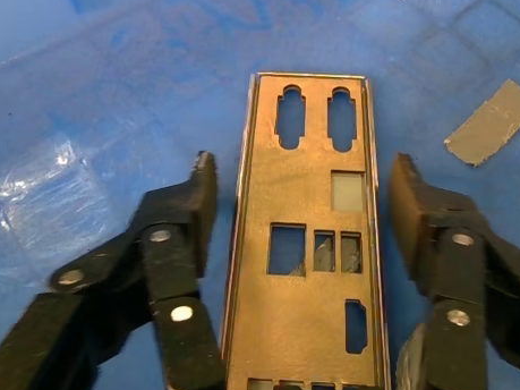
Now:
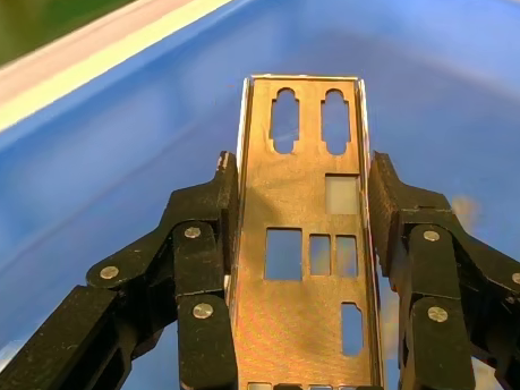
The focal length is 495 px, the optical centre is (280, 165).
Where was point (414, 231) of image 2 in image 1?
on the gripper
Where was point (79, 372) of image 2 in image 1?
on the gripper
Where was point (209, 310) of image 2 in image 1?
on the gripper
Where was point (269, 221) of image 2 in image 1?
moved
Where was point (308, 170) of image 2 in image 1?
moved
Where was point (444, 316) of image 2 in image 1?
on the gripper
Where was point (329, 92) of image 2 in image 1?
moved
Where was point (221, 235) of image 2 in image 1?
on the gripper
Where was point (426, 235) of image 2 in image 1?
on the gripper
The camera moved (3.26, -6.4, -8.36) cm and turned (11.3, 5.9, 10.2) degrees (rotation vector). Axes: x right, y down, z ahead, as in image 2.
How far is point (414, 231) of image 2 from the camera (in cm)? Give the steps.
Same point in image 1: it moves with the camera, so can't triangulate
Estimated depth ≈ 12.3 cm
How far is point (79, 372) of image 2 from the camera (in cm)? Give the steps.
Same point in image 1: it moves with the camera, so can't triangulate
Estimated depth ≈ 9.0 cm
